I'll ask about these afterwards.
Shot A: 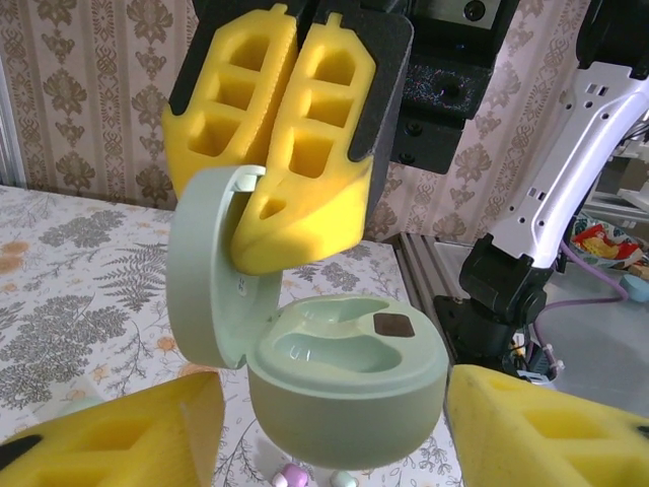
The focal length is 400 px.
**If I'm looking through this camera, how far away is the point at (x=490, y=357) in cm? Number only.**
47.2

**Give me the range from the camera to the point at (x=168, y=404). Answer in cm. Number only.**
7.4

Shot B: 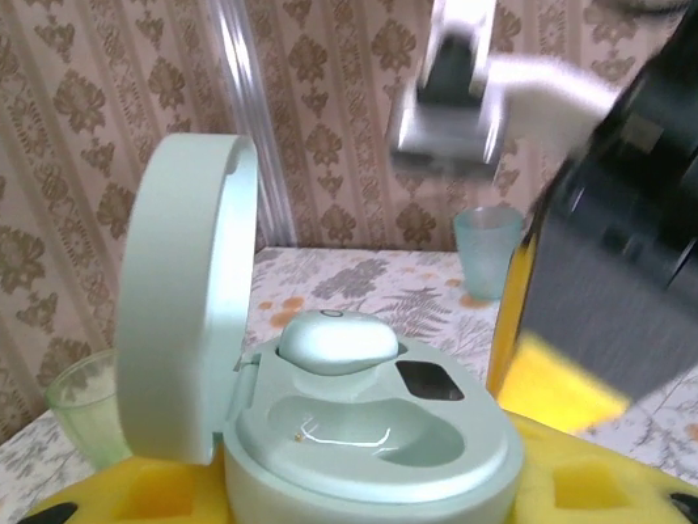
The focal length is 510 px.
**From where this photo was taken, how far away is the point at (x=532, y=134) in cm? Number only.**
17.1

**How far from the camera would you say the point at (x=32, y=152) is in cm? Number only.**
55.0

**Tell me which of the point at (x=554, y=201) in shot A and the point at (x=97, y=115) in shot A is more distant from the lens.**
point at (x=97, y=115) in shot A

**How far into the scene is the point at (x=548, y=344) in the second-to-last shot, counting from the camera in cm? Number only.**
52.8

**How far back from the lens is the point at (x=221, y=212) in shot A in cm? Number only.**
8.1

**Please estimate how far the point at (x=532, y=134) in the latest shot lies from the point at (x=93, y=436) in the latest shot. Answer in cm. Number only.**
39.8

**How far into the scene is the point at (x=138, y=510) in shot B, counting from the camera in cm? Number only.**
6.7

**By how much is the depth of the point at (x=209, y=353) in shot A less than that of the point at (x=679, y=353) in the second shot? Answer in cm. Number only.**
5.1

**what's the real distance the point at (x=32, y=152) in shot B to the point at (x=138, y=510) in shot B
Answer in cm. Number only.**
59.5

